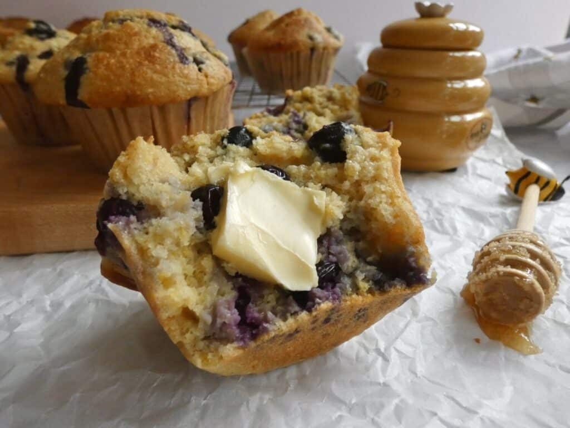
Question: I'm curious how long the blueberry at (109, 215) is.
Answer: approximately 0.014 meters

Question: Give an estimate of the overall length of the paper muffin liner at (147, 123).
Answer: approximately 0.063 meters

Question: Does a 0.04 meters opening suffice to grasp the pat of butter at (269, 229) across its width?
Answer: yep

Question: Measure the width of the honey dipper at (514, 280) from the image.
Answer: approximately 0.027 meters

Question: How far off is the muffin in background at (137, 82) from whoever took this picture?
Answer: approximately 0.240 meters

